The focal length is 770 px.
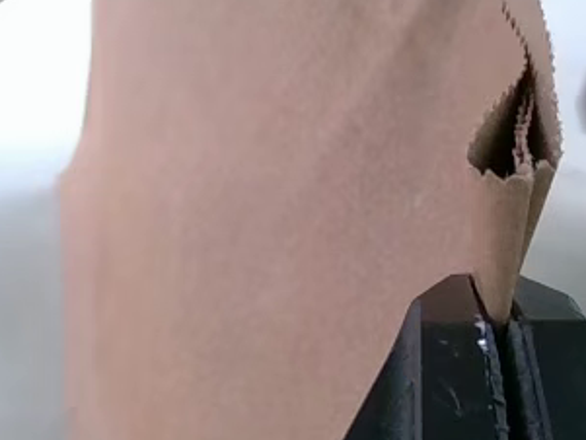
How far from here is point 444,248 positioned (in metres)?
0.095

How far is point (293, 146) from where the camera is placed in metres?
0.123

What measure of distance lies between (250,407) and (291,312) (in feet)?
0.068

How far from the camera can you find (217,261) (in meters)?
0.144

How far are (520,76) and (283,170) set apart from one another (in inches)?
1.89

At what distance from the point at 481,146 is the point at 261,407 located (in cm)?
6.2

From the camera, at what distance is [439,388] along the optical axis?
6.6cm

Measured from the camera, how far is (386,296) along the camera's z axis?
10.3 cm

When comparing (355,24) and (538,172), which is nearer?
(538,172)

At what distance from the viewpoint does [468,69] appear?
0.093 meters

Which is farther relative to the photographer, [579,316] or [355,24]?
[355,24]

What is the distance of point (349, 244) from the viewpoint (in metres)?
0.109

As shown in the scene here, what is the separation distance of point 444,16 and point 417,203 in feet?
0.079

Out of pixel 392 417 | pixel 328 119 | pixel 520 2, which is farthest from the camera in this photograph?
pixel 328 119

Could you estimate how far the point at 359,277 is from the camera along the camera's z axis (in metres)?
0.107

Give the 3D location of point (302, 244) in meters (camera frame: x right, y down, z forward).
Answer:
(0.002, 0.004, 0.119)

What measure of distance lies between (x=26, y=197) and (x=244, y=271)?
164 millimetres

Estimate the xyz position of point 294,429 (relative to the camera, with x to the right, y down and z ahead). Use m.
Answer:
(0.000, 0.032, 0.117)

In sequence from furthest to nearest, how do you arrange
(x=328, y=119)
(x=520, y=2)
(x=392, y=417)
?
(x=328, y=119)
(x=520, y=2)
(x=392, y=417)

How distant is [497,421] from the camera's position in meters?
0.063

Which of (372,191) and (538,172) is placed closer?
(538,172)

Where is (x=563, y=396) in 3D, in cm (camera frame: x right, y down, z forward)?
(2.4, 1.5, 6.4)
